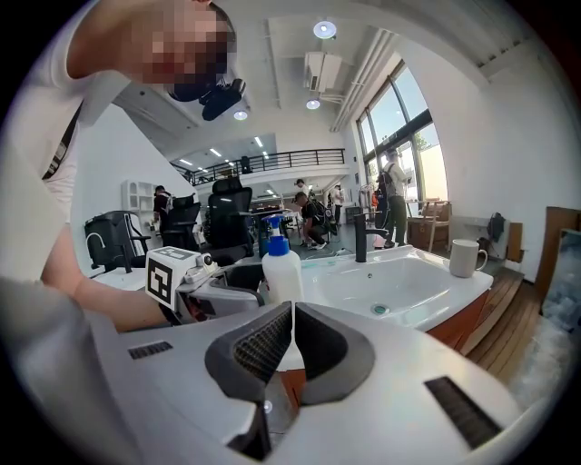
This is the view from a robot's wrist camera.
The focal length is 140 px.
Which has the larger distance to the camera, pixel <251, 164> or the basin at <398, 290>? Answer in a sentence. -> Checking pixel <251, 164> against the basin at <398, 290>, the farther from the camera turns out to be pixel <251, 164>.
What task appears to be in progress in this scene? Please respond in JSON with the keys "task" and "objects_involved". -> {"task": "handling items at a washbasin with a gripper", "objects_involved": ["pump bottle", "gripper"]}
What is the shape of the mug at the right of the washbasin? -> The mug is roughly cylindrical, with a curved handle on one side.
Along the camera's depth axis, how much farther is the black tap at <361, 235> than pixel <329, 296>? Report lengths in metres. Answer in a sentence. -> Seen from the camera, the black tap at <361, 235> lies further off than pixel <329, 296> by about 0.07 m.
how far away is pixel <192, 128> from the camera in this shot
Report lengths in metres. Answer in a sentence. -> The distance from the camera to pixel <192, 128> is 4.94 m.
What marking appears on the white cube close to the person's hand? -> The cube bears a black-and-white square pattern resembling a fiducial marker.
